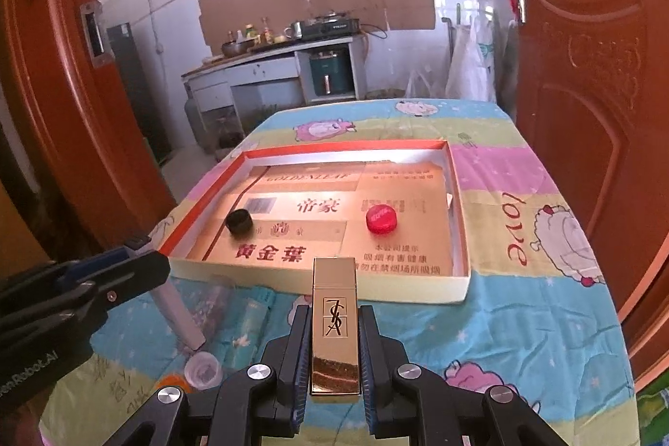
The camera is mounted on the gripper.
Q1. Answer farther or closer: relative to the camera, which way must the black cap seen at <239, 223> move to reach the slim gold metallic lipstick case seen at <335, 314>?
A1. closer

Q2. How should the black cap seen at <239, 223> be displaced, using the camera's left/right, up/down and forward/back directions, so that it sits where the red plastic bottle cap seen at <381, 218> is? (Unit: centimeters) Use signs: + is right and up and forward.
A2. (14.8, 0.2, -3.7)

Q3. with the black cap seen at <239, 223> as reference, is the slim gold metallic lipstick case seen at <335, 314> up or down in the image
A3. down

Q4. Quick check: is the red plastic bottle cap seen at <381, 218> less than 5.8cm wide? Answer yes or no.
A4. yes

